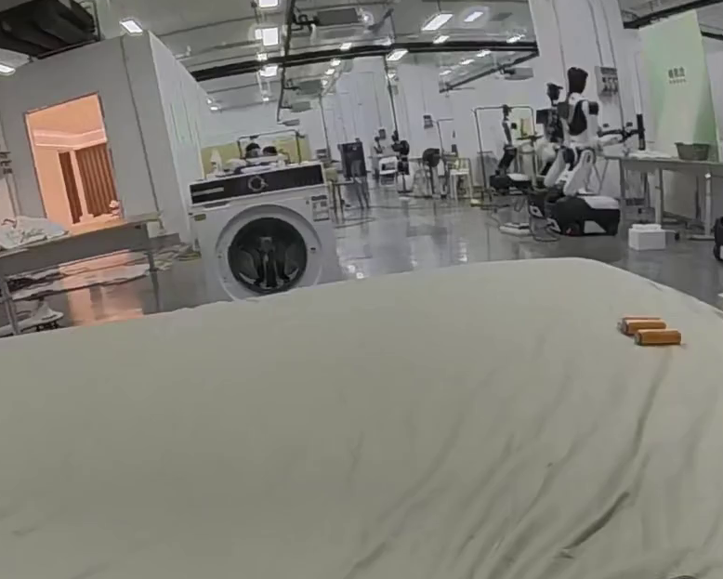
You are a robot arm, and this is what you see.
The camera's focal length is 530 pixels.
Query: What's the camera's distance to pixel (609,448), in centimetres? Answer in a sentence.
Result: The camera is separated from pixel (609,448) by 46.8cm.
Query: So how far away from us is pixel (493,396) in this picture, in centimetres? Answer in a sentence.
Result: Pixel (493,396) has a depth from the camera of 59.6cm.
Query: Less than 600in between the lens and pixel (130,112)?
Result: yes
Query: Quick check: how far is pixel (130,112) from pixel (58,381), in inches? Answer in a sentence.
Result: Measured point to point, pixel (130,112) and pixel (58,381) are 265.8in apart.
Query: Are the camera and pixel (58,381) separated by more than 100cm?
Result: no
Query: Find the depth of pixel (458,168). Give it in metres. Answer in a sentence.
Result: The camera sees pixel (458,168) at a depth of 8.396m.
